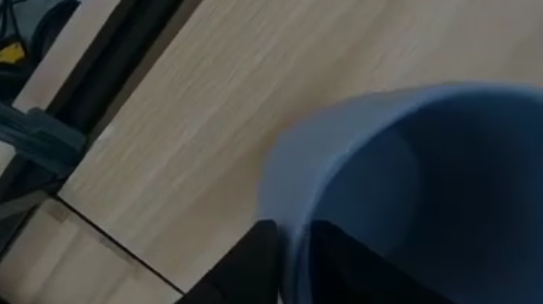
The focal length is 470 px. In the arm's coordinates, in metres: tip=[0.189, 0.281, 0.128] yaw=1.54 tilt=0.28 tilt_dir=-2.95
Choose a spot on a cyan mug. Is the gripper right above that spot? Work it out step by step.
Cyan mug: at (506, 239)
Spot straight below the gripper: (297, 193)
Error right in the picture ≈ 0.062 m
Error up in the picture ≈ -0.006 m
Picture right, in the arm's axes = (cos(yaw), sin(yaw)) = (cos(1.54), sin(1.54)) = (0.031, 1.000)
Picture up, in the arm's axes = (-sin(yaw), cos(yaw)) = (-1.000, 0.031)
Move = error right × picture right + error up × picture up = 0.062 × (0.031, 1.000) + (-0.006) × (-1.000, 0.031) = (0.008, 0.062) m
Goal = tip + move = (0.189, 0.281) + (0.008, 0.062) = (0.197, 0.343) m
Distance to move = √(0.008² + 0.062²) = 0.063 m
Lined up (within 0.02 m)? 0.063 ≥ 0.02, so no
